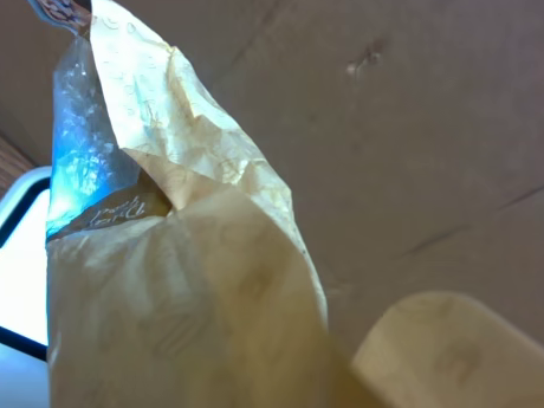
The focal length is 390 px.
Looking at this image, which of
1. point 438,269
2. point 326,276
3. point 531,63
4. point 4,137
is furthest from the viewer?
point 4,137

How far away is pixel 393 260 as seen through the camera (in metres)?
0.23

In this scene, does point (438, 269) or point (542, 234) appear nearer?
point (542, 234)

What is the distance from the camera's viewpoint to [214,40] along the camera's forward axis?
19.2cm

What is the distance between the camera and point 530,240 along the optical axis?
19.8cm

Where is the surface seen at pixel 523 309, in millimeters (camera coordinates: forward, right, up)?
(221, 134, -57)

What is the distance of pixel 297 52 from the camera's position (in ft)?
0.60

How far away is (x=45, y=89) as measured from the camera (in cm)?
25.0

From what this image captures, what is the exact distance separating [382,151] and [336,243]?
66 mm

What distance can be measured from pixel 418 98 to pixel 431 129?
0.02m

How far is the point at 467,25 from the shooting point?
6.18 inches

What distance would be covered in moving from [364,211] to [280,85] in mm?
82

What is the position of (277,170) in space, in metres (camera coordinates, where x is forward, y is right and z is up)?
(0.223, 0.002, 0.019)

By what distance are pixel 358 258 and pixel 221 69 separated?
13.5 centimetres

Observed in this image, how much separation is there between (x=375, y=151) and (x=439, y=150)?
0.03 metres

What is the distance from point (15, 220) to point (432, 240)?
0.706 ft

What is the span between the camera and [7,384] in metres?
0.16

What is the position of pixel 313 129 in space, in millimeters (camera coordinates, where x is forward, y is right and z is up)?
(201, 21, 38)

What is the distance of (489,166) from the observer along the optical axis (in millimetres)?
185

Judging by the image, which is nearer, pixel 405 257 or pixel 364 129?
pixel 364 129

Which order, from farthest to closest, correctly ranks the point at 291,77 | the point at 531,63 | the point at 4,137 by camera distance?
the point at 4,137, the point at 291,77, the point at 531,63

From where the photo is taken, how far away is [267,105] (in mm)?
202

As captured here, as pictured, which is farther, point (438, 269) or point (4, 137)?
point (4, 137)
